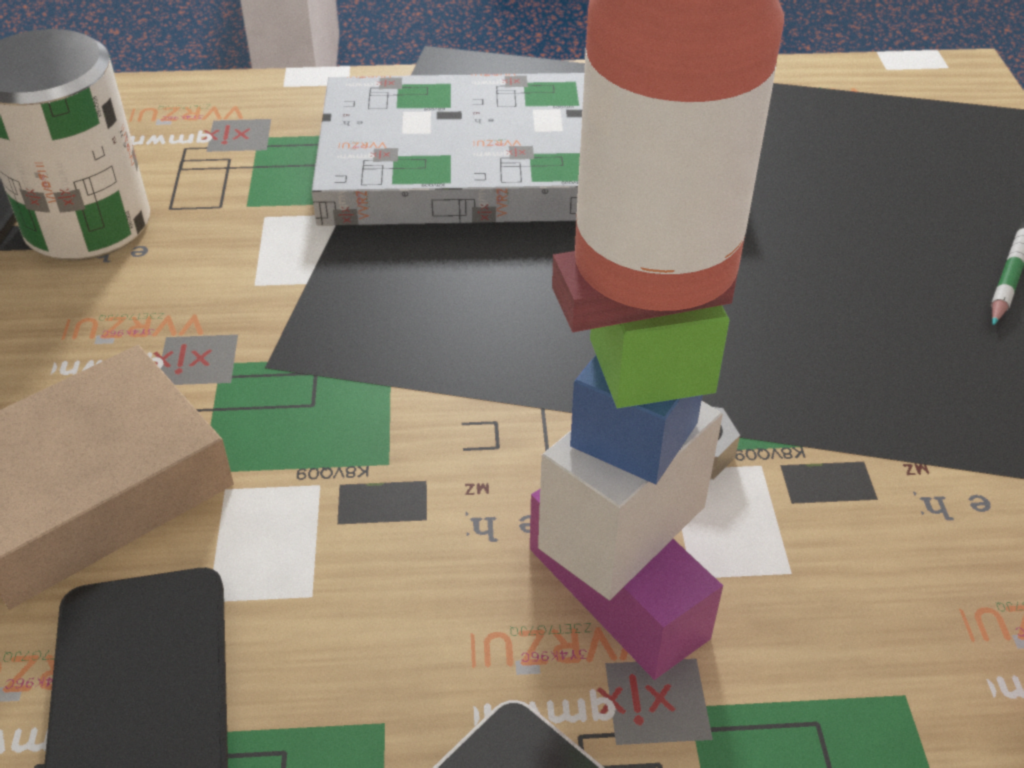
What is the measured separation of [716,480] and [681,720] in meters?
0.130

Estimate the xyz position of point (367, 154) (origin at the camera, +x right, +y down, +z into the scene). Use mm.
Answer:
(-88, -139, 704)

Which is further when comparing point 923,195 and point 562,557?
point 923,195

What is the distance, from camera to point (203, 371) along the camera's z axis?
1.998 ft

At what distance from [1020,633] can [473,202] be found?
374 millimetres

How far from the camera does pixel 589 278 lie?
372mm

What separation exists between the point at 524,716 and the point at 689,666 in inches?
2.96

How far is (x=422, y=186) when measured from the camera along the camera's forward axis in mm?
681

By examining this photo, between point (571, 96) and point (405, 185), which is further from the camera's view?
point (571, 96)

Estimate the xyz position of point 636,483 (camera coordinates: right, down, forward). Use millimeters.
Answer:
(46, 37, 428)

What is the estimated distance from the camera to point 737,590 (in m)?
0.513

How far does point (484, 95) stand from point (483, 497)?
1.030 feet

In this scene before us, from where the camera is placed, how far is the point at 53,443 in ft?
1.732

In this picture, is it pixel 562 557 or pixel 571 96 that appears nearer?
pixel 562 557

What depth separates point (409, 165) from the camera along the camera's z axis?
27.41 inches

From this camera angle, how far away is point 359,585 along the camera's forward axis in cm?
51.4

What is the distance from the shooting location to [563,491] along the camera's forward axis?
441 millimetres
